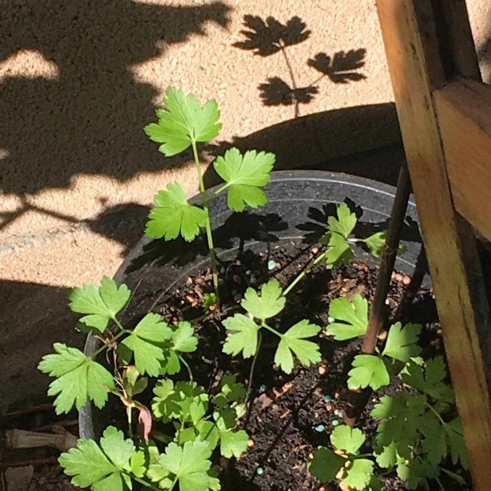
For a two-finger grasp, how wide is the young seedling sprout at pixel 228,167? Answer in centimetres. roughly 8.3 centimeters
Measure the width of the leaf stem at pixel 207,223 from the image. Answer in centimetres. The leaf stem at pixel 207,223: about 0.3 centimeters.
I need to know which is nearer the camera, the small brown twig in soil at pixel 382,288 or the black plastic pot at pixel 260,234. It's the small brown twig in soil.
how far away is the young seedling sprout at pixel 228,167 from the camera in this shot
Answer in centimetres. Depth: 65.3 centimeters.
Please, the length of the young seedling sprout at pixel 228,167? Answer in centimetres. Looks like 14.6 centimeters.
What's the camera depth reading for the leaf stem at pixel 207,223? Answer in centimetres. 65.8 centimeters, roughly.
